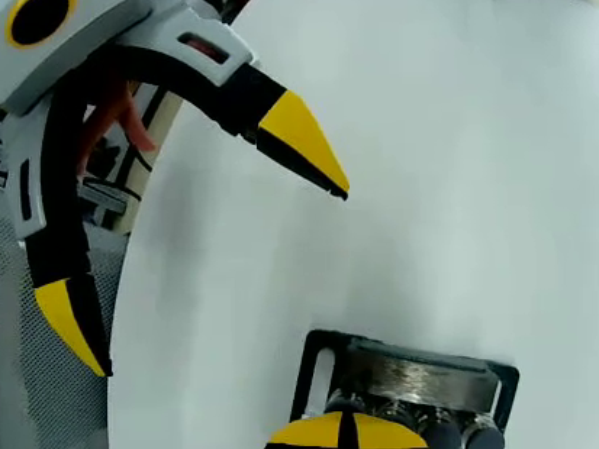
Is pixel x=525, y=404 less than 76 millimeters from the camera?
no
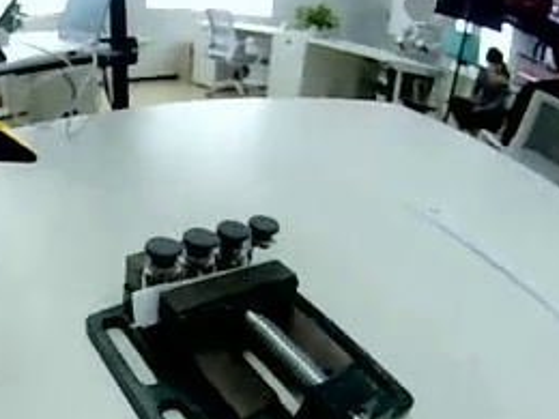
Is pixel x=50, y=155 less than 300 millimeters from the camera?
no
